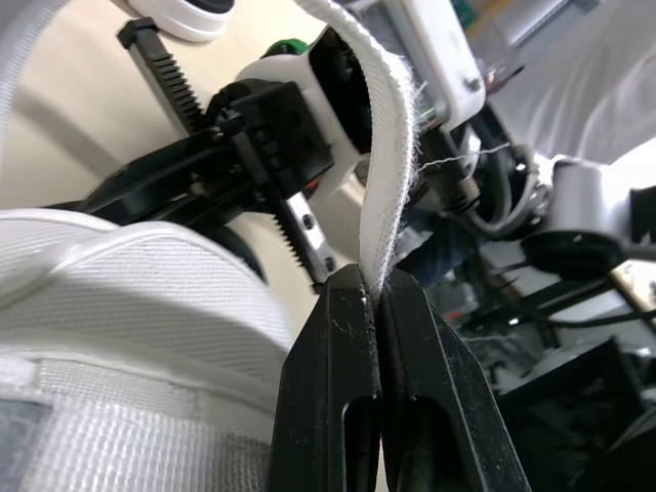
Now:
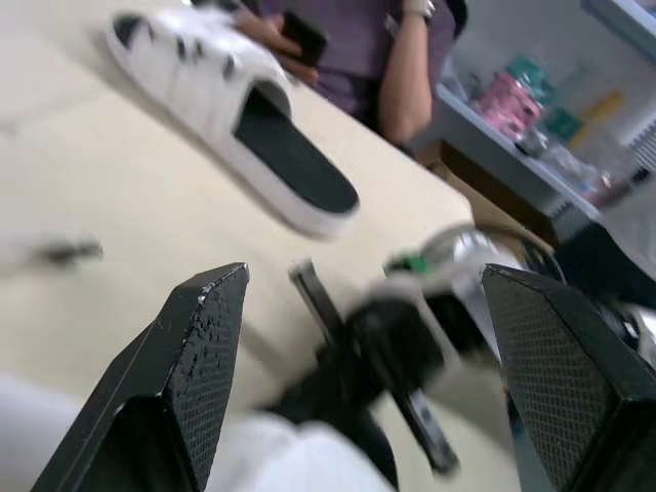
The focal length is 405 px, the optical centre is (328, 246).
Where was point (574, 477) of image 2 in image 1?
on the gripper
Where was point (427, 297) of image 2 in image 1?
[315, 53]
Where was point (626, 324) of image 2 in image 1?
[517, 159]
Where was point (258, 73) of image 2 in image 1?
out of view
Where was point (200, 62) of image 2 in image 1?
out of view
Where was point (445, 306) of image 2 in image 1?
[338, 59]
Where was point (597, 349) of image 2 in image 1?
on the gripper
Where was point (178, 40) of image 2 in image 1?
out of view
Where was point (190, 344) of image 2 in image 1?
on the gripper
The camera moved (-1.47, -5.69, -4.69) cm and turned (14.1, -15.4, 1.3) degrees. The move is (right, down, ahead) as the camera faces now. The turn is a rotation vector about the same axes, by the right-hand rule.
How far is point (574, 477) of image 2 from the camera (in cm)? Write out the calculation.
Match in image 1: it moves with the camera, so can't triangulate
Estimated depth: about 6.6 cm
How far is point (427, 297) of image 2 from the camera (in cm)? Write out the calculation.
Match in image 1: (315, 53)
Lens distortion: small
With the camera's turn undone = (315, 53) rotated by (-14.1, 15.4, -1.3) degrees = (420, 161)
Parallax in y = 161 - 297 = -136 px
Pixels from centre = 161 - 246 = -85 px
Depth = (focal length * move down - pixels from centre * move ahead) / parallax = (405 * (-5.69) - (-85) * (-4.69)) / (-136) = (-2304.45 - 398.65) / (-136) = -2703.1 / (-136) = 19.9 cm
